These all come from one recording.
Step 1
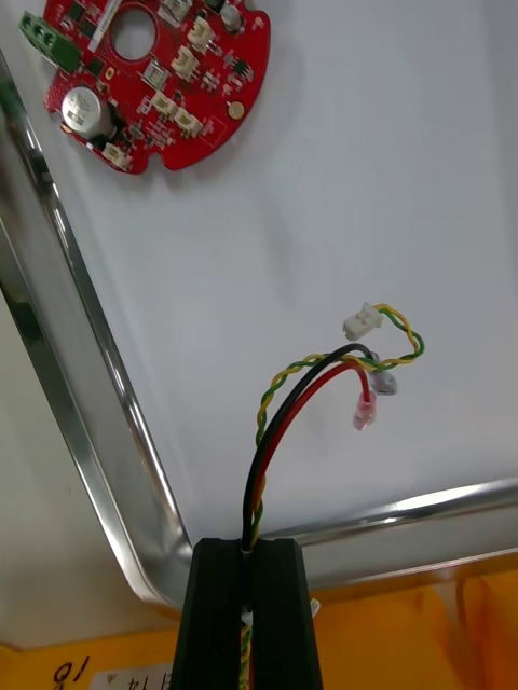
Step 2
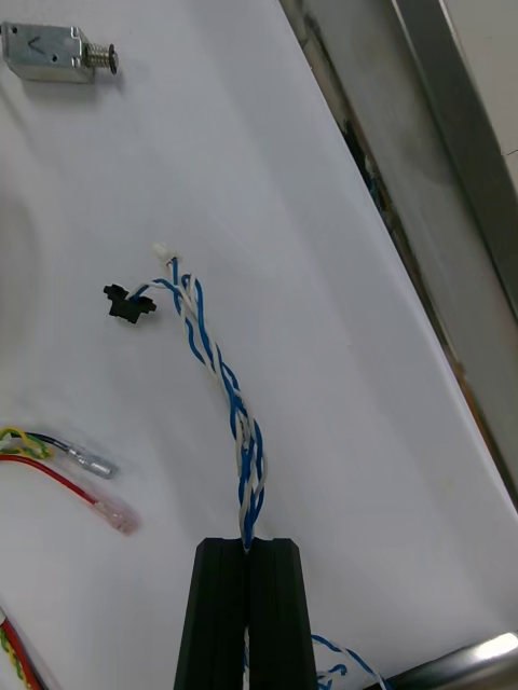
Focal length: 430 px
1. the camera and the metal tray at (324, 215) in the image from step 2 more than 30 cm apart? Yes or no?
no
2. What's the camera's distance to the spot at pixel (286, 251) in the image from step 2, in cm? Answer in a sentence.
In camera coordinates, the spot at pixel (286, 251) in the image from step 2 has a depth of 13 cm.
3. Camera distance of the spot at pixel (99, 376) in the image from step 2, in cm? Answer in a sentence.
The estimated depth of the spot at pixel (99, 376) in the image from step 2 from the camera is 14 cm.
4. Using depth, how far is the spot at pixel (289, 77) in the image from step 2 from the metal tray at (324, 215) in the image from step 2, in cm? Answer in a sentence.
The metal tray at (324, 215) in the image from step 2 lies at a distance from the spot at pixel (289, 77) in the image from step 2 of about 4 cm.
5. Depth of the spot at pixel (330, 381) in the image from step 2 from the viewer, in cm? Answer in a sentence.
The estimated depth of the spot at pixel (330, 381) in the image from step 2 from the camera is 14 cm.
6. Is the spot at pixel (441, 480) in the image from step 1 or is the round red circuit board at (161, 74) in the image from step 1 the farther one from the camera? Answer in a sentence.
Of the spot at pixel (441, 480) in the image from step 1 and the round red circuit board at (161, 74) in the image from step 1, the camera is farther from the spot at pixel (441, 480) in the image from step 1.
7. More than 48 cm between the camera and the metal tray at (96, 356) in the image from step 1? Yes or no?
no
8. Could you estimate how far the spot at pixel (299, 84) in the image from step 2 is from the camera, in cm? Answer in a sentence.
The depth of the spot at pixel (299, 84) in the image from step 2 is 12 cm.
